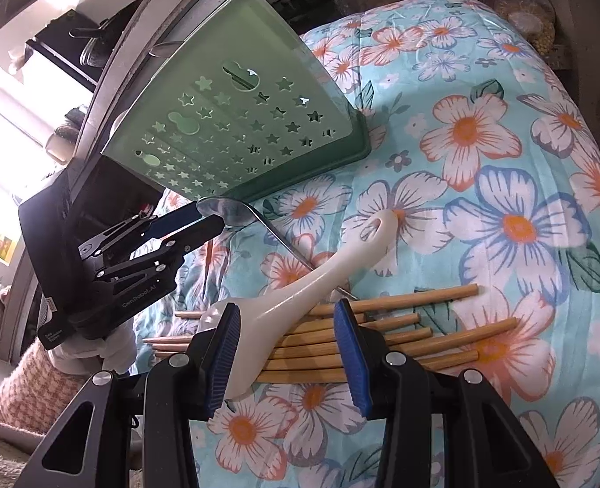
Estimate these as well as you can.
The scene depth at the spoon near (x=222, y=210) is 23 centimetres.
Measured from the camera, the closer of the floral cloth near (x=507, y=226) and the white paddle near (x=323, y=283) is the floral cloth.
The holder near (x=243, y=128) appears at a camera distance of 18 centimetres.
The surface at (x=315, y=195) sits 20 centimetres from the camera.
From the lens, the surface at (x=113, y=61) is about 39 centimetres away.
